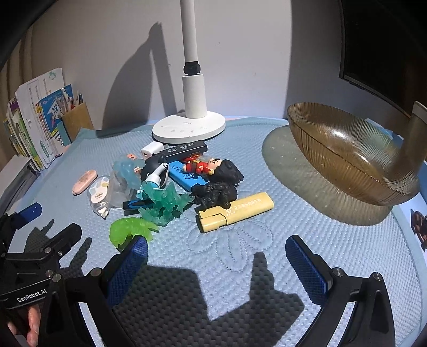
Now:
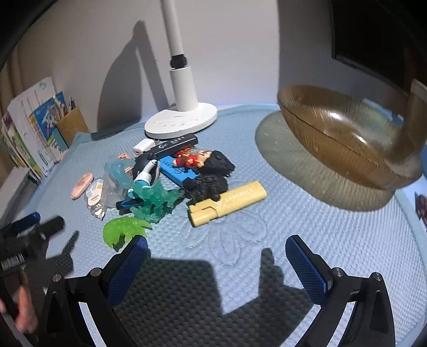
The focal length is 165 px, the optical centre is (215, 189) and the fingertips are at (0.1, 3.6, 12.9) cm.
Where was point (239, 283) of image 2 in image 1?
[245, 289]
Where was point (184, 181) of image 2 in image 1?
[194, 187]
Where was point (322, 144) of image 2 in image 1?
[327, 159]
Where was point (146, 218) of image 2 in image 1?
[154, 220]
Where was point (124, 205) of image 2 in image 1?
[131, 205]
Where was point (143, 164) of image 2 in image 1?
[153, 167]
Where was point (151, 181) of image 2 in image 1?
[160, 184]
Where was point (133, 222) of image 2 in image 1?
[141, 223]
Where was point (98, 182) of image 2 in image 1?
[102, 180]
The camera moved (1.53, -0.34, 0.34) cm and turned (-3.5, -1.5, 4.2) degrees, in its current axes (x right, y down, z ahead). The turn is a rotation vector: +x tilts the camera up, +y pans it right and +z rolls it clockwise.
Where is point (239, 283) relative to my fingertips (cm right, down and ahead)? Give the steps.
Match in image 1: (245, 289)
Lens distortion: too large to triangulate
Depth ≈ 11.9 cm
Right of the camera ≈ 2.0 cm
Down from the camera ≈ 7.8 cm
Offset = (right, down, depth) - fingertips = (2.0, 7.8, 11.9) - (0.1, 3.6, 12.9) = (1.9, 4.2, -1.0) cm
Between the fingers? no
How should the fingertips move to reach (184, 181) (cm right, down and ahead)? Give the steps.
Match in image 1: (194, 187)
Lens distortion: small
Without the rotation = (194, 187) rotated by (3.5, 1.5, -4.2) degrees = (198, 178)
Parallax in x = 198 - 184 = 14 px
Pixels from centre = 198 - 215 = -17 px
Depth = (focal length · move right - pixels from centre · move ahead) / parallax = (165 · 1.53 - (-17) · 0.34) / 14 = (252.45 - (-5.78)) / 14 = 258.23 / 14 = 18.4 cm
Right of the camera = (x - centre x) · depth / focal length = (184 - 215) · 18.4 / 165 = -3.5 cm
Down from the camera = (y - centre y) · depth / focal length = (181 - 189) · 18.4 / 165 = -0.9 cm
Offset = (right, down, depth) - fingertips = (-3.5, -0.9, 18.4) - (0.1, 3.6, 12.9) = (-3.6, -4.5, 5.5) cm
Between the fingers? no
